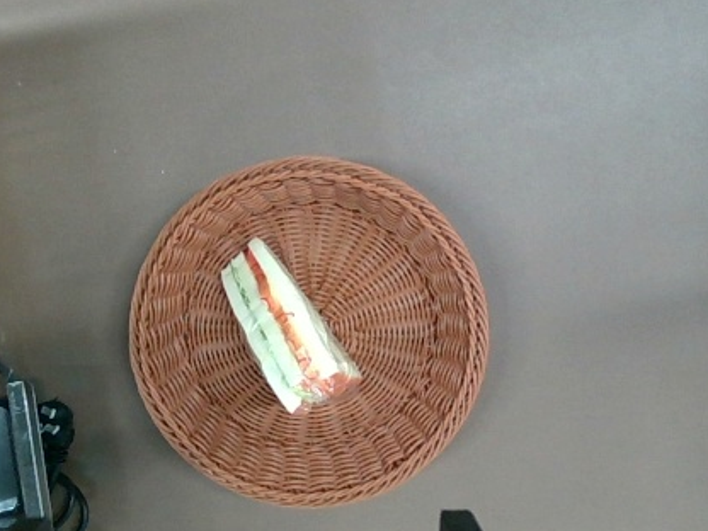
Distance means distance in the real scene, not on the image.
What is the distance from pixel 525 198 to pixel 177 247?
0.984ft

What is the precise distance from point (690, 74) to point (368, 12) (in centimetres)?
28.1

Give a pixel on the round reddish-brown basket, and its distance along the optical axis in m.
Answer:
[404,393], 0.585 m

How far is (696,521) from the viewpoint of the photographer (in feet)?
2.067

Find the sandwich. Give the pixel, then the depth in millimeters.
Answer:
[286, 327], 490 millimeters

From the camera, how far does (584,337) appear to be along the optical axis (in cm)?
60.3

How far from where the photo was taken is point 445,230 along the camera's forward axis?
52.8 cm

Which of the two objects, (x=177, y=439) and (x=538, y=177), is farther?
(x=538, y=177)

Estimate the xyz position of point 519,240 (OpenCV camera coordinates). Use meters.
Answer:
(0.147, -0.021, 0.589)

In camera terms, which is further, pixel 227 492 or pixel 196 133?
pixel 227 492

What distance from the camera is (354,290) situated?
1.882 feet

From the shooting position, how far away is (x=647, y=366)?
23.97 inches

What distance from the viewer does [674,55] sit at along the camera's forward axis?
575 millimetres

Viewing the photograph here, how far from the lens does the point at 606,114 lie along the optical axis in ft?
1.900

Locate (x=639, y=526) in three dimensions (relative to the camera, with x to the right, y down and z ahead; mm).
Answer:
(275, 252, 628)

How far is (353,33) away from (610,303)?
0.329 metres

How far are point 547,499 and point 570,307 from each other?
18.7 cm

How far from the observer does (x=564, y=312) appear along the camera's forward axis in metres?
0.599
